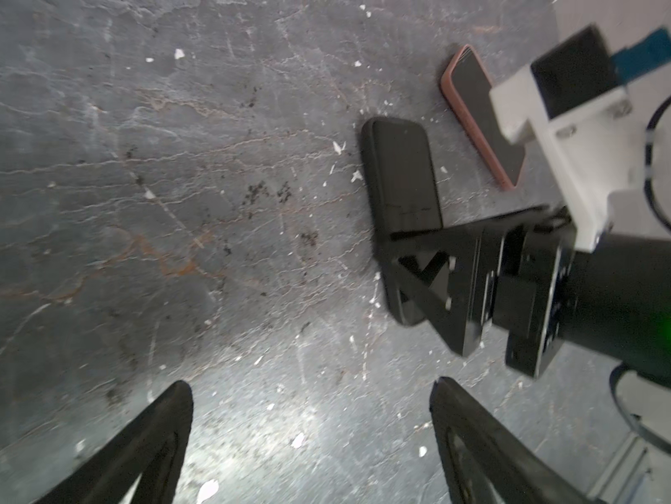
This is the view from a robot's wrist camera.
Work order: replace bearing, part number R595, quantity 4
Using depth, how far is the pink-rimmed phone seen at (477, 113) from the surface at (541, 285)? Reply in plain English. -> About 9.4 inches, straight-line.
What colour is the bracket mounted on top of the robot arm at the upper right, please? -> The bracket is white.
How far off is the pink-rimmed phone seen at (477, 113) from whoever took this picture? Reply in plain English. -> Roughly 12.1 inches from the viewpoint.
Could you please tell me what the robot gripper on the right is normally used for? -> It is normally used for grasping and moving objects.
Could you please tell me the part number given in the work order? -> The part number is R595.
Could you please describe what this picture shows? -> A robot arm with a black gripper reaches over a dark grey, marbled surface where a long black object with rounded ends and a flat, dark-faced object with a pinkish rim are lying.
